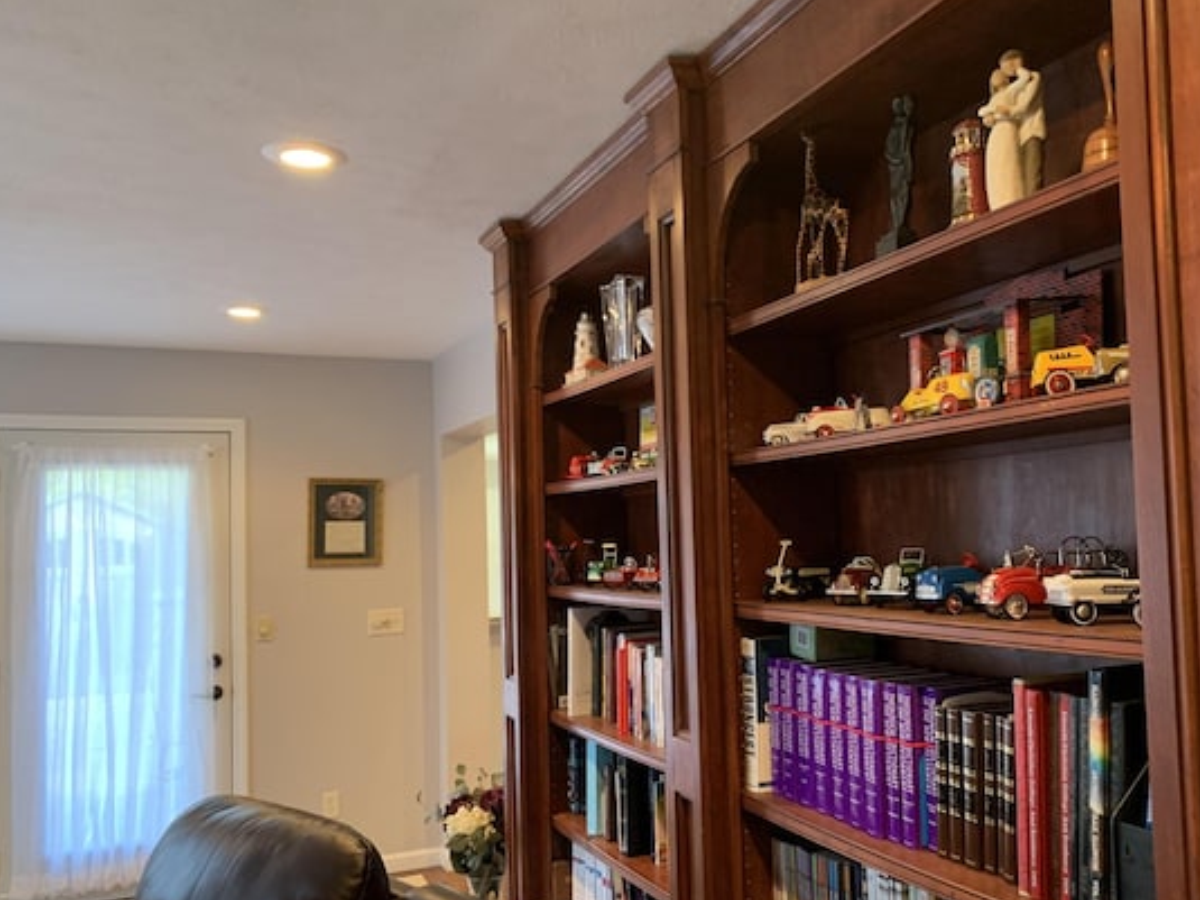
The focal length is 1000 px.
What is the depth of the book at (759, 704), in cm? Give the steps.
Edges: (763, 636), (760, 791)
Physical size ≈ 29.1 cm
Size in the image = √((763 − 760)² + (791 − 636)²) = 155 px
Distance = focal length × physical size / size in the image = 1000 × 29.1 / 155 = 187.7 cm
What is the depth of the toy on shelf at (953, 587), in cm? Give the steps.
Edges: (913, 582), (981, 582)
Physical size ≈ 10.3 cm
Size in the image = 981 − 913 = 68 px
Distance = focal length × physical size / size in the image = 1000 × 10.3 / 68 = 151.5 cm
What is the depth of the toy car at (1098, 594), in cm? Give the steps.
Edges: (1045, 599), (1141, 594)
Physical size ≈ 11.9 cm
Size in the image = √((1141 − 1045)² + (599 − 594)²) = 96 px
Distance = focal length × physical size / size in the image = 1000 × 11.9 / 96 = 124.0 cm
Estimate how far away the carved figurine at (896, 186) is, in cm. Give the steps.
Edges: (907, 94), (893, 251)
Physical size ≈ 25.6 cm
Size in the image = √((907 − 893)² + (251 − 94)²) = 158 px
Distance = focal length × physical size / size in the image = 1000 × 25.6 / 158 = 162.0 cm
